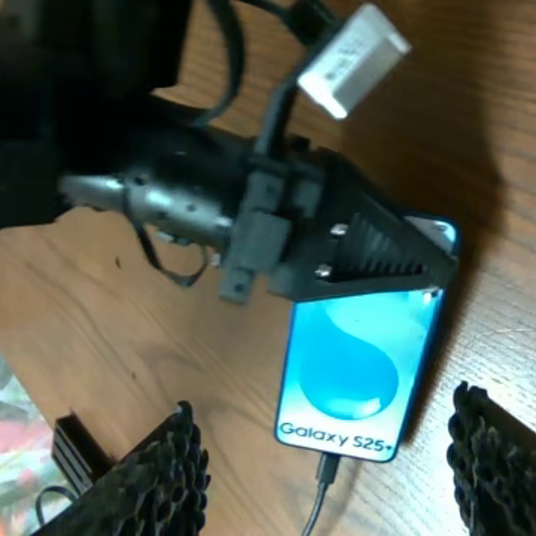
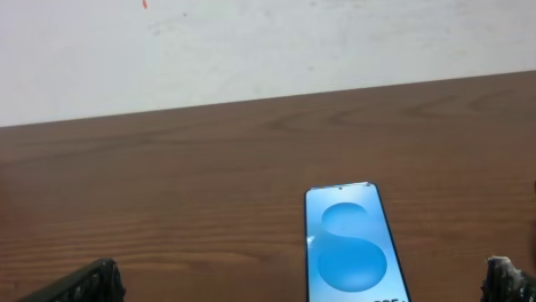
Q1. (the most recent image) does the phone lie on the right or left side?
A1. right

